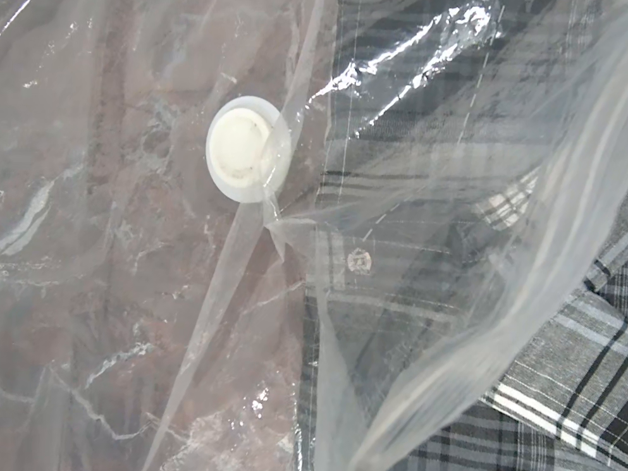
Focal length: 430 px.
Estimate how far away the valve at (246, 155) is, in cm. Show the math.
Actual size ≈ 5.8 cm
Opposite edges: (235, 201), (261, 98)
Size in the image = √((261 - 235)² + (201 - 98)²) = 106 px
Depth = focal length × actual size / size in the image = 430 × 5.8 / 106 = 23.5 cm
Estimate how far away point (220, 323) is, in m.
0.247
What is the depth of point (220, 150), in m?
0.249
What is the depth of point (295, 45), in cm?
24.2
